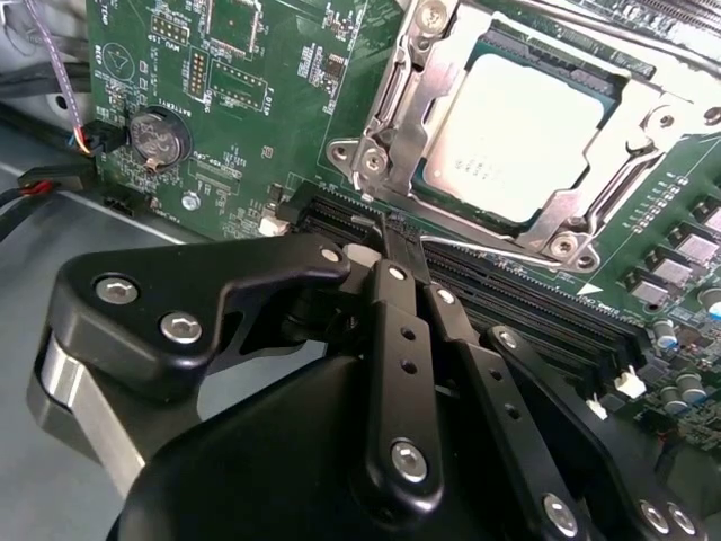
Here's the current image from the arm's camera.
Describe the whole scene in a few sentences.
A black robotic hand with jointed metal fingers reaches over a green computer motherboard, its fingertips near a row of long black memory slots. A processor sits in a metal socket frame in the upper right, and a round coin-cell battery is on the left of the board. The board is mounted in a grey metal case, with some wires at the left edge.
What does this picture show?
It shows a black robotic hand working over a green motherboard with a processor socket and memory slots.
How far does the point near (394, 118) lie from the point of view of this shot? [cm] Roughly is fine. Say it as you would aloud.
fourteen centimetres
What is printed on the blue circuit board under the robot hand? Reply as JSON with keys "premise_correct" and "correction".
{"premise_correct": false, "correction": "The circuit board is green, not blue. It has white printed markings and labels on it."}
